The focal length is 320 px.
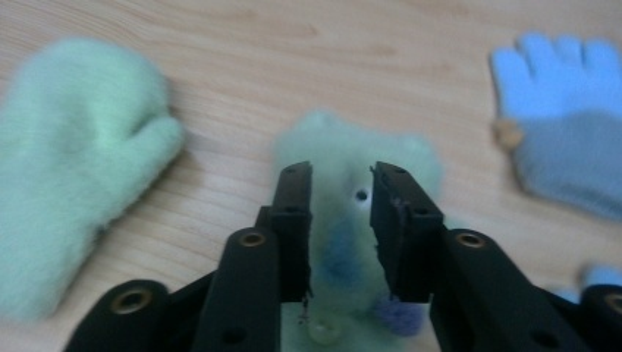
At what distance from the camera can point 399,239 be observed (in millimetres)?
73

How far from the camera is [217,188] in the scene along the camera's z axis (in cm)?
14.3

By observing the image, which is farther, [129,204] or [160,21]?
[160,21]

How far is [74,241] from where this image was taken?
11.2 cm

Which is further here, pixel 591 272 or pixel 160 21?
pixel 160 21

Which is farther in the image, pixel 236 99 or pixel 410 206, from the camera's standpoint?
pixel 236 99

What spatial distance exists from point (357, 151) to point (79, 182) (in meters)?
0.104

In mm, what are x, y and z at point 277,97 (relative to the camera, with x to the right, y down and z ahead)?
(-17, -42, 171)

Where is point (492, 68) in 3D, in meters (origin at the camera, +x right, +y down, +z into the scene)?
(0.112, -0.066, 0.194)

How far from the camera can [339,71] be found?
0.184 meters

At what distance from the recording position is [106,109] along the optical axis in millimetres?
131

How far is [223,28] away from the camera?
7.62 inches

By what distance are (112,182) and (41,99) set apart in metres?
0.053

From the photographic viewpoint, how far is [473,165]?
0.525 feet

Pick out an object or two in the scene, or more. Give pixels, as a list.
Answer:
- green mitten (352, 147)

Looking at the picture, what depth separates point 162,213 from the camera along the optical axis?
0.136 meters

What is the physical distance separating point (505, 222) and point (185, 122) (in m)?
0.160

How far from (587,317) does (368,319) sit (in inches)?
1.89
